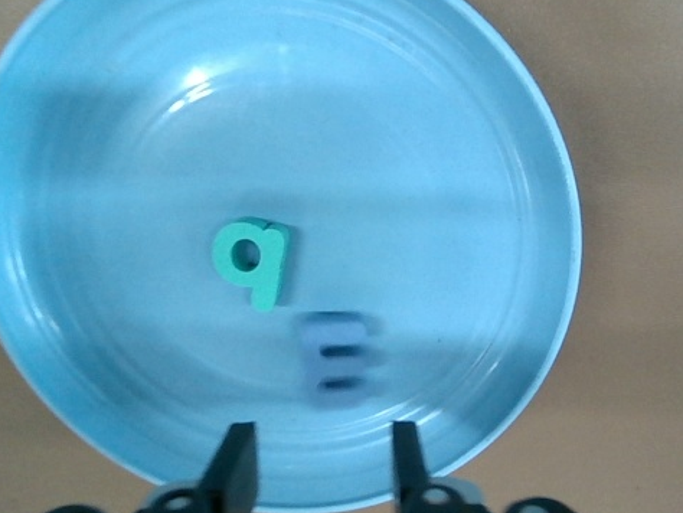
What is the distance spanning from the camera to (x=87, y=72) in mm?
175

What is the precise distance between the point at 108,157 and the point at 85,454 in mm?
134

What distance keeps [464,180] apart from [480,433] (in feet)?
0.293

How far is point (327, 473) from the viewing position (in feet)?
0.711

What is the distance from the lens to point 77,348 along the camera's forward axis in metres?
0.210

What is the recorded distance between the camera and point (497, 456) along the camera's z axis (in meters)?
0.225

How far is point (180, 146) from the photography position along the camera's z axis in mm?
188

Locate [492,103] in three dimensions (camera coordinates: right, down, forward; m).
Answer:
(0.046, -0.046, 0.166)

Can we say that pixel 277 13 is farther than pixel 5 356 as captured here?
No

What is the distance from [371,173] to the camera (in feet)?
0.609

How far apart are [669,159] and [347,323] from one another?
0.123 metres

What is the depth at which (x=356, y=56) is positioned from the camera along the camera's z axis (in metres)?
0.172

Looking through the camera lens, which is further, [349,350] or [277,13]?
[349,350]

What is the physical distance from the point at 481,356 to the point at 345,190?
7.6 cm

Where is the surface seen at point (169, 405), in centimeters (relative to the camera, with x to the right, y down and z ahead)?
(-6.7, 5.8, 22.1)

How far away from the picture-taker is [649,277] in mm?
194

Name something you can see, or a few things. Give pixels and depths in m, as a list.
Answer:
- blue plate (68, 107): 0.180 m
